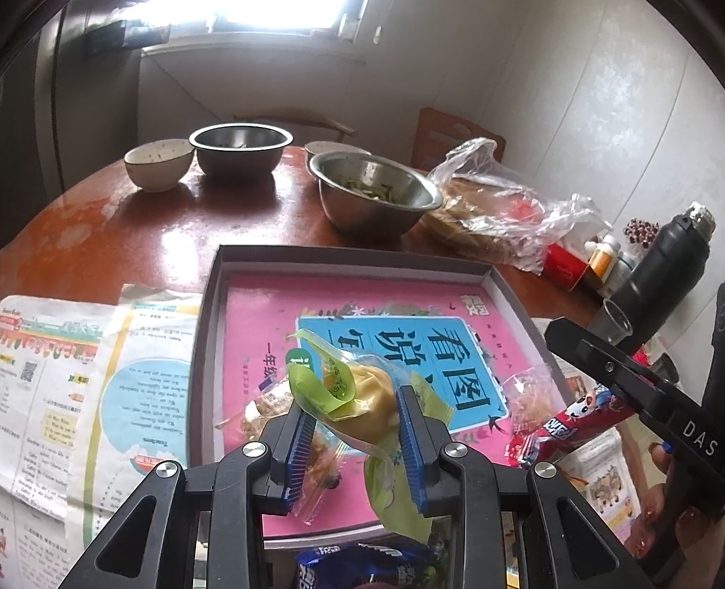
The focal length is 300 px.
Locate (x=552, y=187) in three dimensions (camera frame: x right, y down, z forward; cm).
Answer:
(69.3, -40.6, 88.6)

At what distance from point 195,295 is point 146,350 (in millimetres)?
70

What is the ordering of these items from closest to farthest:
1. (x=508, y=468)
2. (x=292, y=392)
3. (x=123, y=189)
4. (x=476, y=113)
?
1. (x=508, y=468)
2. (x=292, y=392)
3. (x=123, y=189)
4. (x=476, y=113)

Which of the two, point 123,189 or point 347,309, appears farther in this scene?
point 123,189

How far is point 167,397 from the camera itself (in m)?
0.166

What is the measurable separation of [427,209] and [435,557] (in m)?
0.317

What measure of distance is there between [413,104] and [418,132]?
0.802 feet

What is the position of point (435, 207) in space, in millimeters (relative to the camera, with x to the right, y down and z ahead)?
(85, -102, 331)

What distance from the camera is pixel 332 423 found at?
9.7 cm

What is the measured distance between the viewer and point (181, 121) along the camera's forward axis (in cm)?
90.4

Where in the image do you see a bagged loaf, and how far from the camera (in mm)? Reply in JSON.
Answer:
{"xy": [500, 213], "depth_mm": 350}

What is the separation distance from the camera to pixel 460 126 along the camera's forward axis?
40.61 inches

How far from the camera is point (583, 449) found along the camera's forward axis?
0.219 m

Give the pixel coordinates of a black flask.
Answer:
(664, 259)

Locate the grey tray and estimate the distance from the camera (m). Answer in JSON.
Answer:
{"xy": [209, 323], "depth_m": 0.195}

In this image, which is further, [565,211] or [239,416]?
[565,211]

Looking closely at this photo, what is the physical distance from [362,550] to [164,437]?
0.141m

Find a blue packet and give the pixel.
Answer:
(361, 580)

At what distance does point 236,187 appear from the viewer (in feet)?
1.298

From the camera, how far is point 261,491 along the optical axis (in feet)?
0.201

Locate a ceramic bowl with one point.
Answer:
(158, 161)

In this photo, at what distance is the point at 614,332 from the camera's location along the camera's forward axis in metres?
0.296
